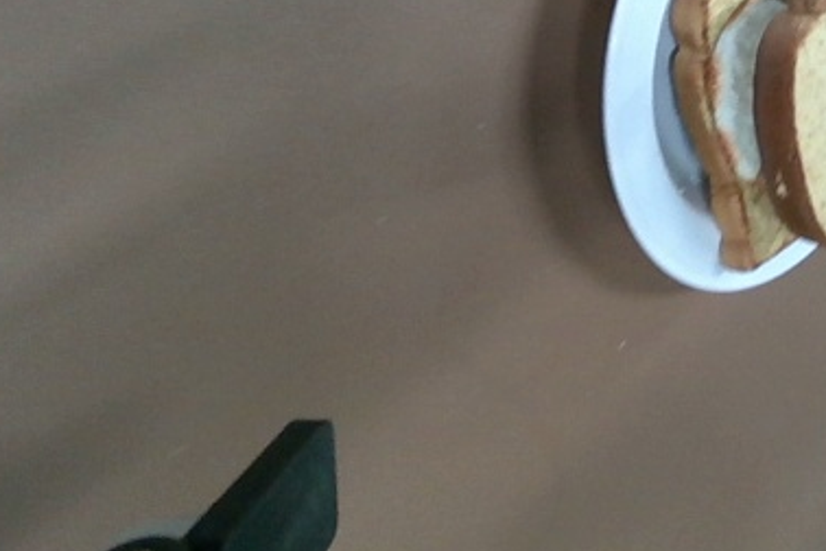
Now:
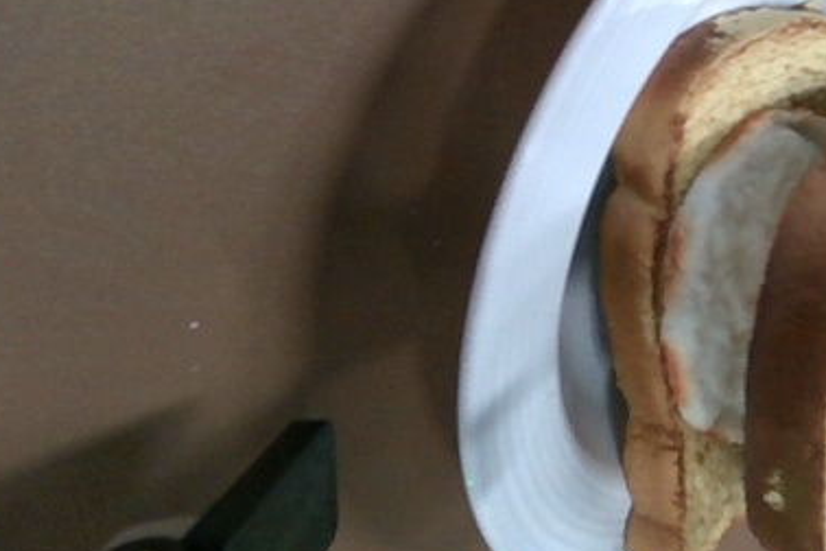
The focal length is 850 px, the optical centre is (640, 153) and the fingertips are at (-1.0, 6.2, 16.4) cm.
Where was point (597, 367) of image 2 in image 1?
[691, 162]
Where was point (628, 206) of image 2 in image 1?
[686, 57]
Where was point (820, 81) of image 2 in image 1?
out of view
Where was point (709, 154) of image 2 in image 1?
[727, 19]
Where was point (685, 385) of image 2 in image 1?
[734, 152]
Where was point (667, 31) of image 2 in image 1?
out of view
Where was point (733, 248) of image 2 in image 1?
[747, 69]
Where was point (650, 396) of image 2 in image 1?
[717, 164]
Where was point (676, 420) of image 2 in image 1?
[734, 176]
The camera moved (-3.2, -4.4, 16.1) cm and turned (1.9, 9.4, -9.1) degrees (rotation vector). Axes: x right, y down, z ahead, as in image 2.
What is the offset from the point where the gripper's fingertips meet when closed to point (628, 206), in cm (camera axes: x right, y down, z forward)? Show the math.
Match in image 1: (686, 57)
Lens distortion: small
Corrected for the turn = (686, 57) rotated by (-1.9, -9.4, 9.1) degrees = (559, 83)
Parallax in y = 83 − 206 = -123 px
Pixels from centre = 83 − 153 = -70 px
Depth = (focal length × move down − pixels from centre × move ahead) / parallax = (850 × (-4.4) − (-70) × 16.1) / (-123) = (-3740 − (-1127)) / (-123) = -2613 / (-123) = 21.2 cm
Right of the camera = (x − centre x) × depth / focal length = (628 − 640) × 21.2 / 850 = -0.3 cm
Down from the camera = (y − centre y) × depth / focal length = (206 − 153) × 21.2 / 850 = 1.3 cm
Offset = (right, down, depth) − fingertips = (-0.3, 1.3, 21.2) − (-1.0, 6.2, 16.4) = (0.7, -4.9, 4.8) cm
Between the fingers? no
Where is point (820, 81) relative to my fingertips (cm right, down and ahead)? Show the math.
Match in image 1: out of view, so can't triangulate
Estimated depth ≈ 23.9 cm
Right of the camera = (x − centre x) × depth / focal length = (820 − 640) × 23.9 / 850 = 5.1 cm
Down from the camera = (y − centre y) × depth / focal length = (81 − 153) × 23.9 / 850 = -2.0 cm
Offset = (right, down, depth) − fingertips = (5.1, -2.0, 23.9) − (-1.0, 6.2, 16.4) = (6.1, -8.2, 7.5) cm
Between the fingers? no
